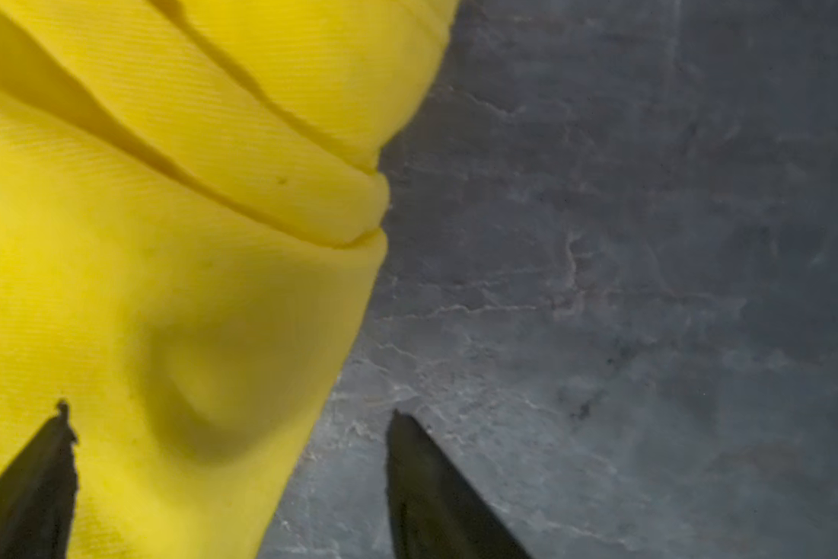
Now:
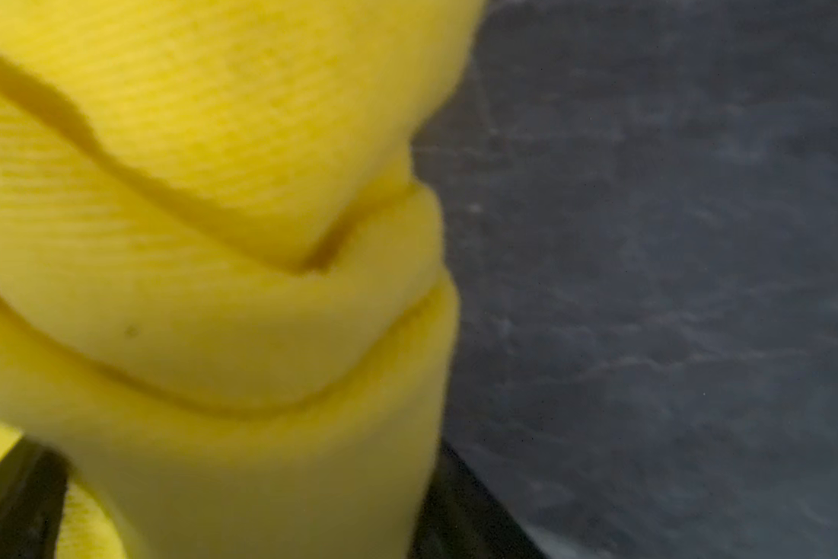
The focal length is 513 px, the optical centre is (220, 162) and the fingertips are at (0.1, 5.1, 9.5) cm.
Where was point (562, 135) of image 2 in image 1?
[440, 172]
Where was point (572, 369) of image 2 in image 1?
[426, 311]
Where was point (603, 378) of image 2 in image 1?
[441, 317]
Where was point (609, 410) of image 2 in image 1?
[441, 337]
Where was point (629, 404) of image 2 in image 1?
[452, 334]
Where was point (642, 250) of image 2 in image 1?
[469, 243]
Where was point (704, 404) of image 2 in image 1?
[487, 336]
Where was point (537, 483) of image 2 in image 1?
[397, 385]
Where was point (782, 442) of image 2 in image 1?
[519, 358]
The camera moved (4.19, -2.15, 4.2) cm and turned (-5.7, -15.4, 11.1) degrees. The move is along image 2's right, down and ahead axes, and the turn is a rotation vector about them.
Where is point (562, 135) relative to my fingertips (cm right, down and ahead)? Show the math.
In image 1: (440, 172)
Lens distortion: small
Corrected for the turn = (440, 172) rotated by (5.7, 15.4, -11.1) degrees = (623, 53)
Disparity in y = 53 − 135 = -82 px
Pixels from centre = 53 − 162 = -109 px
Depth = (focal length × move down − pixels from centre × move ahead) / disparity = (513 × (-2.15) − (-109) × 4.2) / (-82) = (-1102.95 − (-457.8)) / (-82) = -645.15 / (-82) = 7.9 cm
Right of the camera = (x − centre x) × depth / focal length = (562 − 220) × 7.9 / 513 = 5.3 cm
Down from the camera = (y − centre y) × depth / focal length = (135 − 162) × 7.9 / 513 = -0.4 cm
From the fingertips = (right, down, depth) − fingertips = (5.3, -0.4, 7.9) − (0.1, 5.1, 9.5) = (5.2, -5.5, -1.6) cm
Between the fingers? no
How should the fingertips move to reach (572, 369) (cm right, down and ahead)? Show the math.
In image 1: (426, 311)
Lens distortion: small
Corrected for the turn = (426, 311) rotated by (5.7, 15.4, -11.1) degrees = (628, 215)
Disparity in y = 215 − 369 = -154 px
Pixels from centre = 215 − 162 = 53 px
Depth = (focal length × move down − pixels from centre × move ahead) / disparity = (513 × (-2.15) − 53 × 4.2) / (-154) = (-1102.95 − 222.6) / (-154) = -1325.55 / (-154) = 8.6 cm
Right of the camera ≈ 5.9 cm
Down from the camera ≈ 3.2 cm
From the fingertips = (right, down, depth) − fingertips = (5.9, 3.2, 8.6) − (0.1, 5.1, 9.5) = (5.8, -1.9, -0.9) cm
Between the fingers? no
